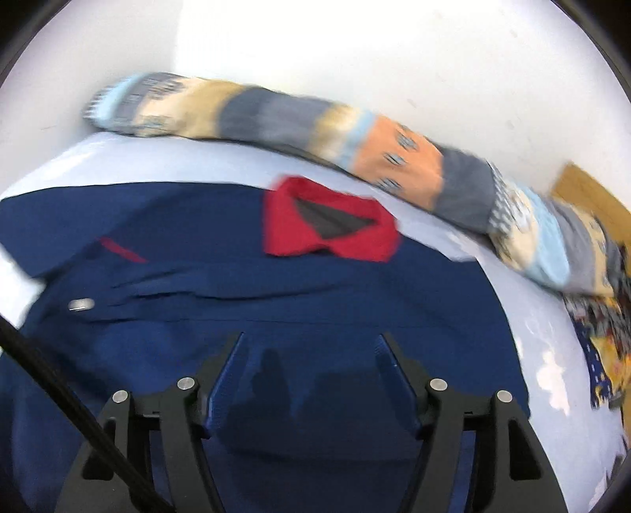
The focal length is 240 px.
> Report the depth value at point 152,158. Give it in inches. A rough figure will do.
It's about 14 in away.
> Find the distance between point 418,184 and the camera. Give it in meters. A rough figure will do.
Looks like 0.41 m.
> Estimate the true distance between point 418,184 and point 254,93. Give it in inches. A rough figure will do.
It's about 16 in.
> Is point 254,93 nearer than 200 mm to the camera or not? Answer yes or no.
no
